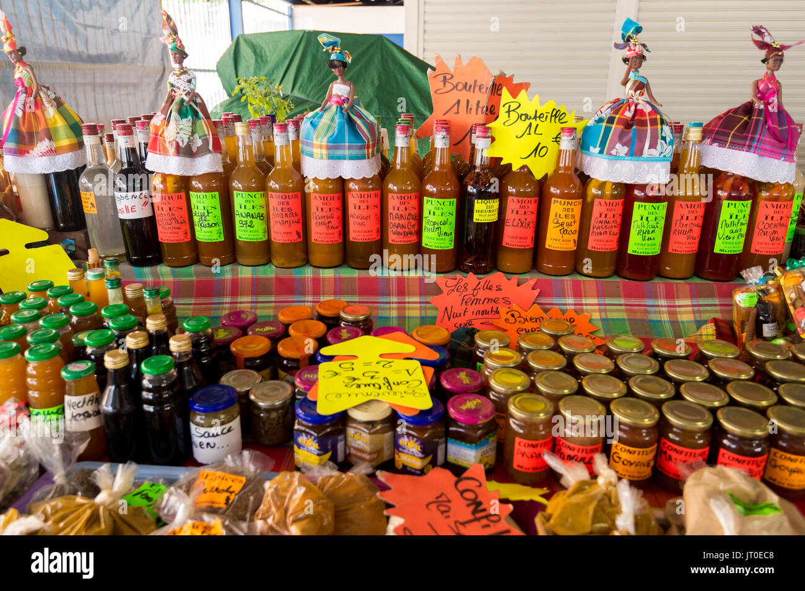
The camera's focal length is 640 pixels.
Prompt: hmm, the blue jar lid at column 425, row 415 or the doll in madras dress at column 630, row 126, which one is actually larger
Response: the doll in madras dress

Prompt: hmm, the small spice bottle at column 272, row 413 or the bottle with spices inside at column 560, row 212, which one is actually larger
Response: the bottle with spices inside

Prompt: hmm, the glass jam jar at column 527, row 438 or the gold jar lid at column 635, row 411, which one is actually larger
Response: the glass jam jar

